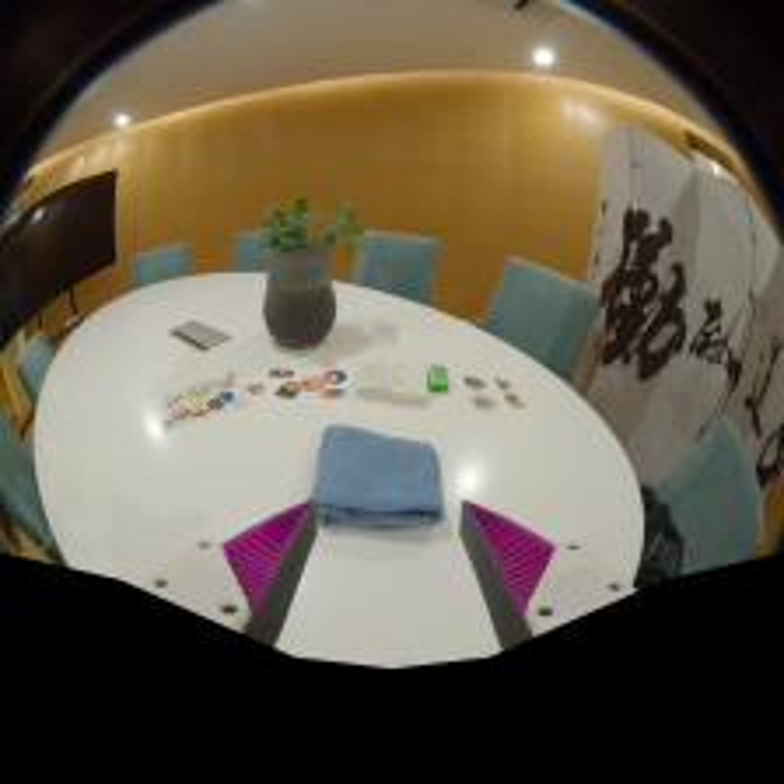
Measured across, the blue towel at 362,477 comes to 0.176 m.
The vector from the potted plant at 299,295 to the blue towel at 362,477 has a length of 0.495 m.
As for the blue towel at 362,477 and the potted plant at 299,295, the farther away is the potted plant.
